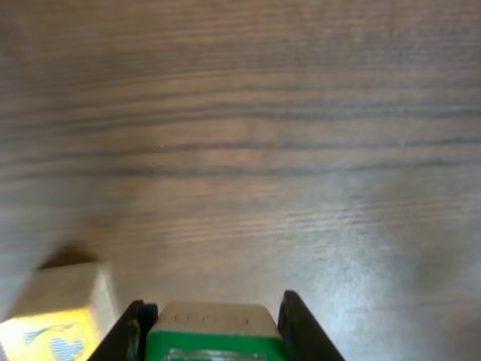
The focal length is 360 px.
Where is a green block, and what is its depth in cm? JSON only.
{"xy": [214, 341], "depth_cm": 7.4}
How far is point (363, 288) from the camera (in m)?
0.165
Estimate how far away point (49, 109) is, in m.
0.127
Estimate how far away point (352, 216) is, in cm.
15.1
